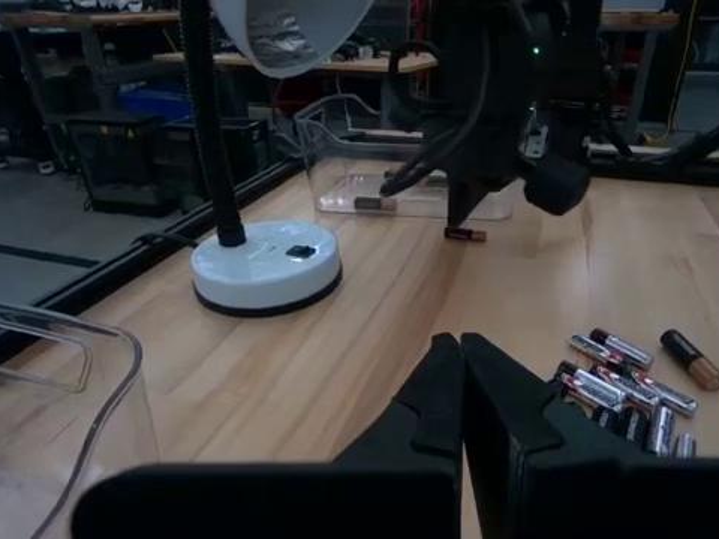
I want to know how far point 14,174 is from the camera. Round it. Approx. 3.72 meters.
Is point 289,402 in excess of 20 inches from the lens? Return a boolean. False
